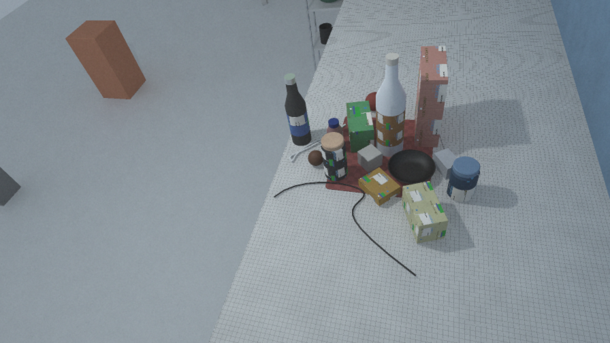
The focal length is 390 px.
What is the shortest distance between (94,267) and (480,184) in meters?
1.867

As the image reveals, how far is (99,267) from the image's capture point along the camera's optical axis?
1.986 m

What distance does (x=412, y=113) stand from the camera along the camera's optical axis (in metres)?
1.221

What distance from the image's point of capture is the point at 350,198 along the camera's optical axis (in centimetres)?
103.5

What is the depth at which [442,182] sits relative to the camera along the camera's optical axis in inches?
40.45

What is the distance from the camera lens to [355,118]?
3.646ft

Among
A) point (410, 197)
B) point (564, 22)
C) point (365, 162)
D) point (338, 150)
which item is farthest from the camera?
point (564, 22)

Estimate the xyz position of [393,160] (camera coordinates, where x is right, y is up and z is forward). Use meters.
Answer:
(0.244, 0.031, 1.077)

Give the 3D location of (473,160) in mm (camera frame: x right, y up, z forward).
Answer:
(399, 27, 926)

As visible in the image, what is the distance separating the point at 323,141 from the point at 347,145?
18.3 cm

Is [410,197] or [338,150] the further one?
[338,150]

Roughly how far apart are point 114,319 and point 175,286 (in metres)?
0.295

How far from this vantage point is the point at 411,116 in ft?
3.974

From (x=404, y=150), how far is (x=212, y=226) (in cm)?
128.7

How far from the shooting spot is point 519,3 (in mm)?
1560

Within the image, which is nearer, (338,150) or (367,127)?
(338,150)

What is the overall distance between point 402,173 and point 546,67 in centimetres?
67.0

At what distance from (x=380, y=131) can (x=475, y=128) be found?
1.007ft

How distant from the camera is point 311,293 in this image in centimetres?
87.4

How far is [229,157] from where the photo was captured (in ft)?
7.839

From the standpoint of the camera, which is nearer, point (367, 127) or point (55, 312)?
point (367, 127)

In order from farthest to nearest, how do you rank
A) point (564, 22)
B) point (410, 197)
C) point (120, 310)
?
1. point (120, 310)
2. point (564, 22)
3. point (410, 197)

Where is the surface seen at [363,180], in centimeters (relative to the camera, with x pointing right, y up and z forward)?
(15.3, -2.4, 102.9)
